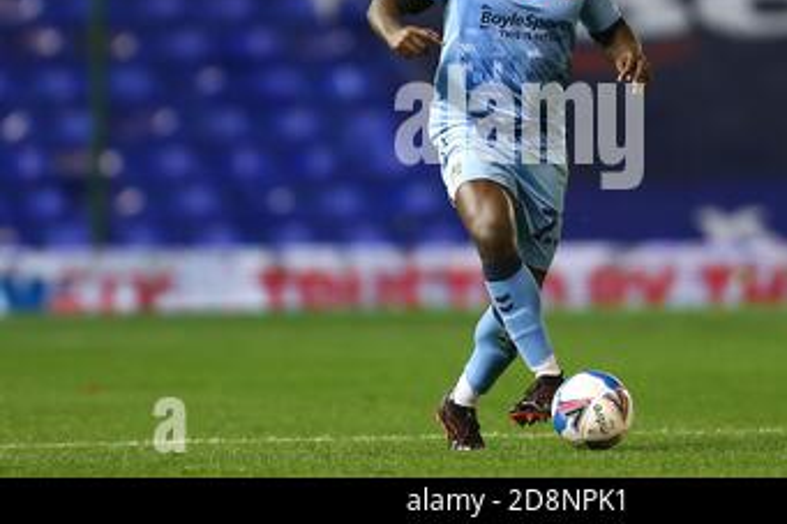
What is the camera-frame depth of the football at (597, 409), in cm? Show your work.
Edges: (550, 409), (633, 409)
Actual size across the line of sight: about 29.7 cm
Apparent size = 633 - 550 = 83 px
Focal length: about 2630 px
Distance = focal length * actual size / apparent size = 2630 * 29.7 / 83 = 941.1 cm
